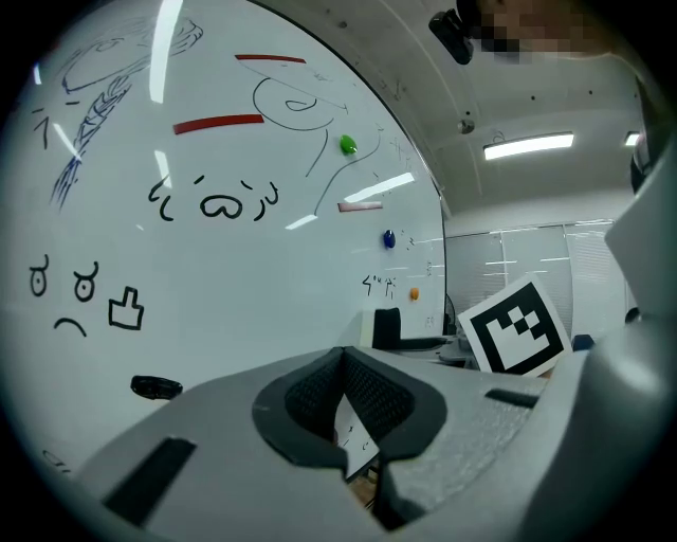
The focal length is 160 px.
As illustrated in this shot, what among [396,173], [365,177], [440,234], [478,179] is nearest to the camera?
[365,177]

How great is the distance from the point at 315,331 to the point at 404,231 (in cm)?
26.3

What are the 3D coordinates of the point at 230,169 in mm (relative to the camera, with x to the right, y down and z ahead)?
(-84, -77, 96)

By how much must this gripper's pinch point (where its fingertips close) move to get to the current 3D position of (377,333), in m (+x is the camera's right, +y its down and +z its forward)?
(0.037, 0.024, 0.073)

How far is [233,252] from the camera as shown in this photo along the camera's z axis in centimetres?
10.1

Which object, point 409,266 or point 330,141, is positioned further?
point 409,266

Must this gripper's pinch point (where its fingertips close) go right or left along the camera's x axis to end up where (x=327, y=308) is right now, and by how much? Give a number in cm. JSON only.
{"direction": "left", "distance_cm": 2.1}

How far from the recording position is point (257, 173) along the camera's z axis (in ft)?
0.368

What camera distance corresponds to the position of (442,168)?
6.987 ft

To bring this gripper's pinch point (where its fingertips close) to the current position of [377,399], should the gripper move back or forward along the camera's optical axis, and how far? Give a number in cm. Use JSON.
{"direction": "back", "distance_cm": 4.4}

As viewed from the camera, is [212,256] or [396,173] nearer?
[212,256]

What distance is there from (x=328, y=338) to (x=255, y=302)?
0.084 meters

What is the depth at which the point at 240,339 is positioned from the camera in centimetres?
10.0

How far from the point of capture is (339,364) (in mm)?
96

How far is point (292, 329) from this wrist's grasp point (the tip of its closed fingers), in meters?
0.053

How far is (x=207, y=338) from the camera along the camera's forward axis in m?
0.085

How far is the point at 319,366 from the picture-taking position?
80 mm

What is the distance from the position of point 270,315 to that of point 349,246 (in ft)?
0.380

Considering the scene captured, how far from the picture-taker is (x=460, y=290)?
2405 millimetres

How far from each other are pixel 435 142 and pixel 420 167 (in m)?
2.245

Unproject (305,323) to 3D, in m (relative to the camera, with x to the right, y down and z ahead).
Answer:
(-0.032, 0.049, 0.140)

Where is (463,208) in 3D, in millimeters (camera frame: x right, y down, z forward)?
(2303, -1149, 2419)

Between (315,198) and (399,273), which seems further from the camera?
(399,273)

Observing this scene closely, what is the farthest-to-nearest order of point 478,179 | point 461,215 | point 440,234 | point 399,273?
1. point 461,215
2. point 478,179
3. point 440,234
4. point 399,273

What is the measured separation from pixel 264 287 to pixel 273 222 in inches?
2.08

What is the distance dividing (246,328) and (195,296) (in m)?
0.043

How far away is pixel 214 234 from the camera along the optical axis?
92 mm
